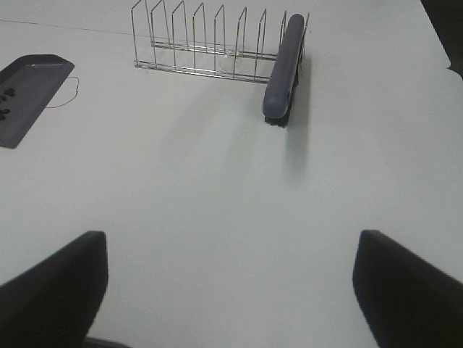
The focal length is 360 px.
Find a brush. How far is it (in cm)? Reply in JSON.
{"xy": [283, 65], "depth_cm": 46.5}
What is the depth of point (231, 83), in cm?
64.1
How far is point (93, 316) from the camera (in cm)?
10.9
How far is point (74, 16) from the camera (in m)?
0.795
